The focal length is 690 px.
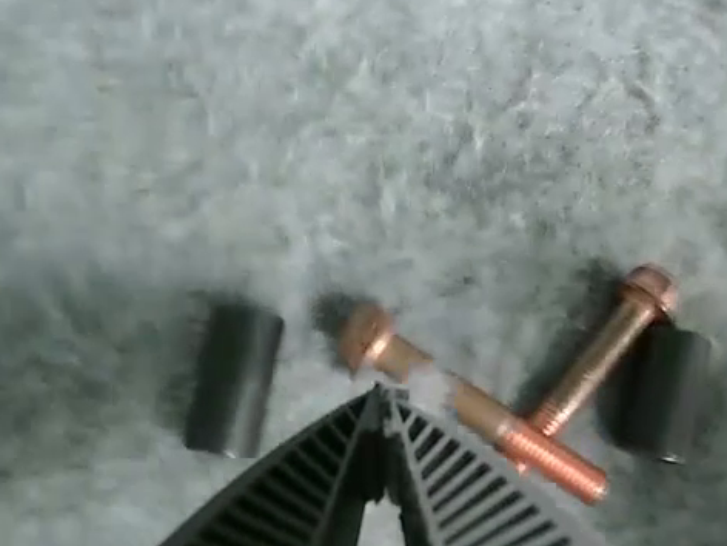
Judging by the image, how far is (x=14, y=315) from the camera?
16.8cm

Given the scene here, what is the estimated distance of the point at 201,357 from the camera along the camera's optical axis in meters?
0.16

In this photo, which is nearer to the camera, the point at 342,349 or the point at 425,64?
the point at 342,349

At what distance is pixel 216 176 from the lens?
18.3cm

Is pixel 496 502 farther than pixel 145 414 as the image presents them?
No

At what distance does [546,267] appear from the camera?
0.623ft

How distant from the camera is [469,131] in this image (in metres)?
0.20

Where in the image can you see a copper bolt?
(470,423)

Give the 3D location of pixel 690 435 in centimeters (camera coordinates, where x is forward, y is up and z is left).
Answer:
(17.3, -4.2, -8.4)

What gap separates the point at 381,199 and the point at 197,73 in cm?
5.8

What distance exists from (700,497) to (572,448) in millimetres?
39

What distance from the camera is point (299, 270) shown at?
0.18 m

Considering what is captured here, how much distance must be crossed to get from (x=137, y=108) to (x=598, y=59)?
5.20 inches

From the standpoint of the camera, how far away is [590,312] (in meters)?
0.19

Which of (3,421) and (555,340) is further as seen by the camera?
(555,340)

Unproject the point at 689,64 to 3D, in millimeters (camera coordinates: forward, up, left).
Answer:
(213, 64, -101)

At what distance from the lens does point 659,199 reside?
200mm

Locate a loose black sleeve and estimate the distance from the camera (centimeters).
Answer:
(230, 378), 15.8 centimeters

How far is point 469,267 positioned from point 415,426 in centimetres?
7.5
